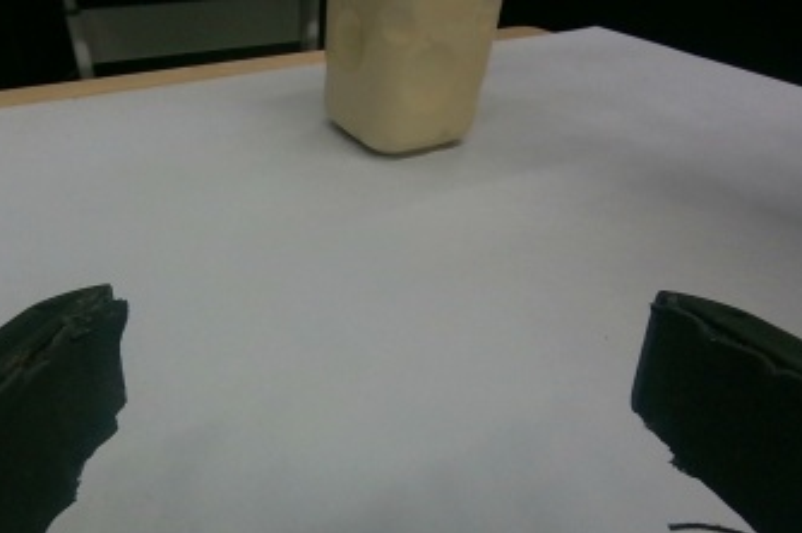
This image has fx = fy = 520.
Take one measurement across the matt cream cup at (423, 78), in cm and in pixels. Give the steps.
True size ≈ 9.7 cm
Opposite edges: (327, 78), (483, 78)
Apparent size = 483 - 327 = 156 px
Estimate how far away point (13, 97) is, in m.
0.417
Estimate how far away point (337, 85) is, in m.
0.332
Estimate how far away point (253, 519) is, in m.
0.149
